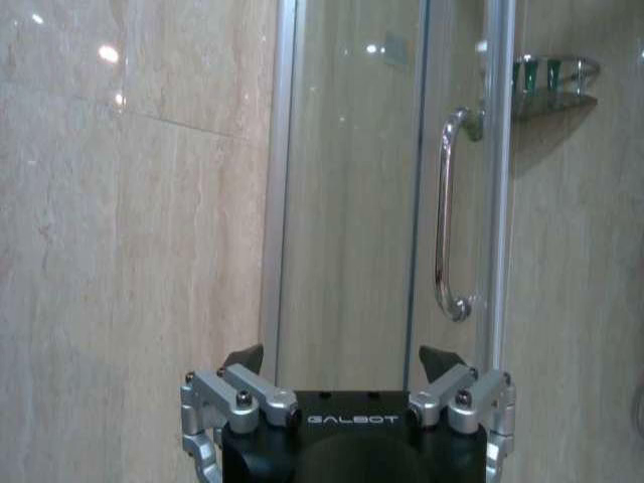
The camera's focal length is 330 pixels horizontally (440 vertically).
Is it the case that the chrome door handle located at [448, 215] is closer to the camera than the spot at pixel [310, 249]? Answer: yes
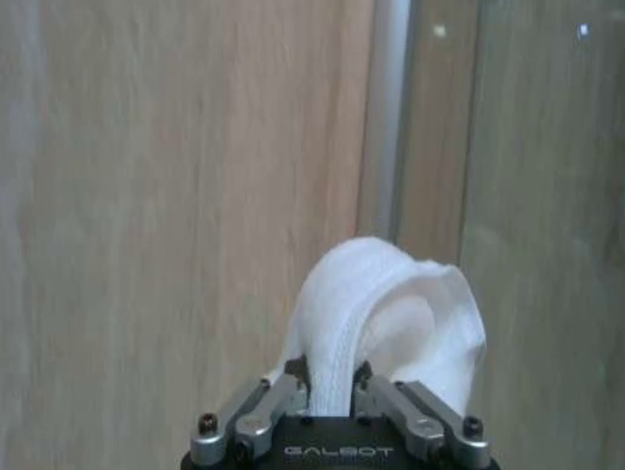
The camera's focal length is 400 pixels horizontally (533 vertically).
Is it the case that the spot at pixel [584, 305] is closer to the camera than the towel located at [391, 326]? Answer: no
